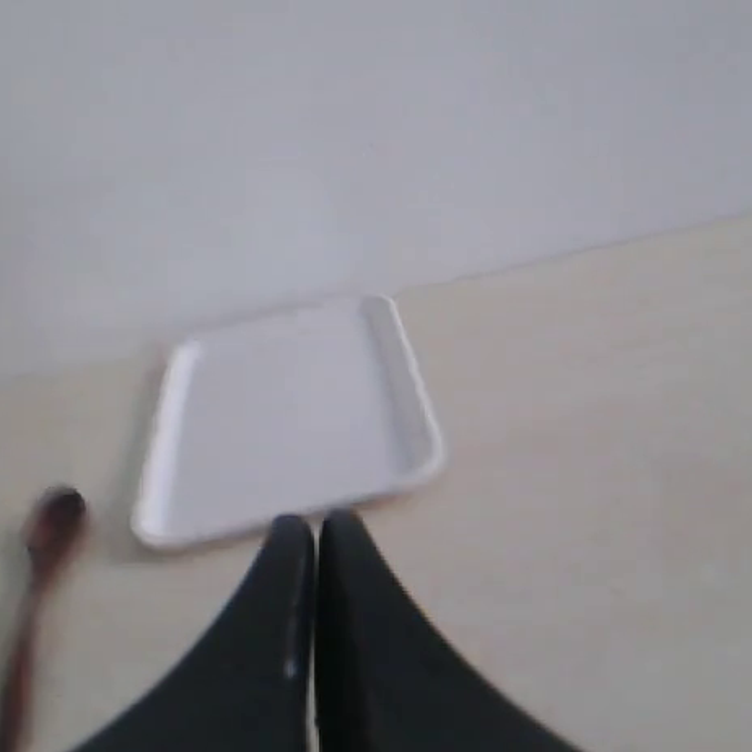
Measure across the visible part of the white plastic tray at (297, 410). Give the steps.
Physical size ≈ 19.4 cm
Opposite edges: (148, 452), (421, 380)
Size in pixels = √((421 − 148)² + (452 − 380)²) = 282 px
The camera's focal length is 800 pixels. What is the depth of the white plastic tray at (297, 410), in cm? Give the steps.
Depth = focal length × physical size ÷ size in pixels = 800 × 19.4 ÷ 282 = 55.0 cm
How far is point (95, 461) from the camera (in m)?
0.59
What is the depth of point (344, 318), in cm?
67.4
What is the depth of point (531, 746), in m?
0.06
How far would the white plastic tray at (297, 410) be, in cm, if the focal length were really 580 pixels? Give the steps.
Depth = focal length × physical size ÷ size in pixels = 580 × 19.4 ÷ 282 = 39.9 cm
